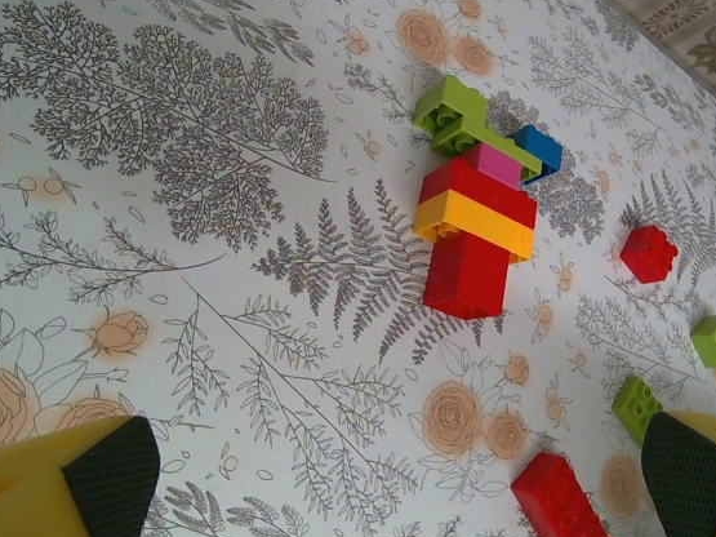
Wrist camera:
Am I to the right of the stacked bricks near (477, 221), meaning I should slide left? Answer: no
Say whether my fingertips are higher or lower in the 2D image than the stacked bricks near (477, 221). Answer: In the 2D image, the fingertips appear lower than the stacked bricks near (477, 221).
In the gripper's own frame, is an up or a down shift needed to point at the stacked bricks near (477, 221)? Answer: It's down in the gripper's frame.
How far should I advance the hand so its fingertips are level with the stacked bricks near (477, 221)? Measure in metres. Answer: 0.189 metres in the pointing direction.
